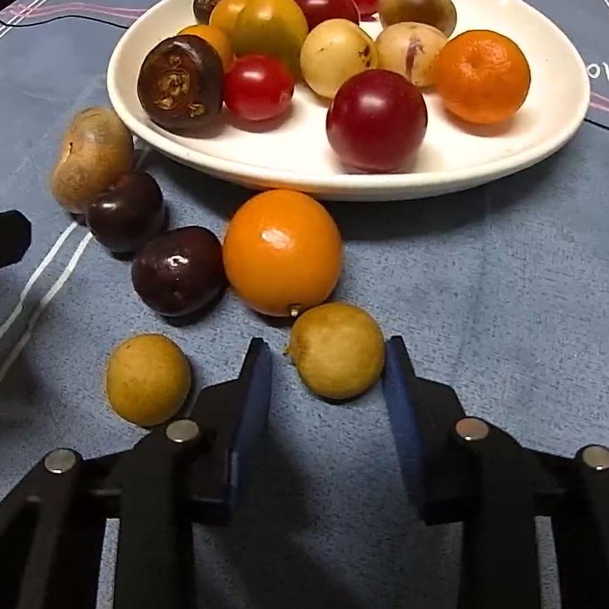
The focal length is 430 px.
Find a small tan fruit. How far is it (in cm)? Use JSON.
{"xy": [337, 350], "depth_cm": 10.9}
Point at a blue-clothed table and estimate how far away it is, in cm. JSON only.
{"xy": [576, 344], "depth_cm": 12.7}
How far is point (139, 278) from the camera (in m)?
0.128
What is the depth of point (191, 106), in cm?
16.6
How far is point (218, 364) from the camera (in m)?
0.128
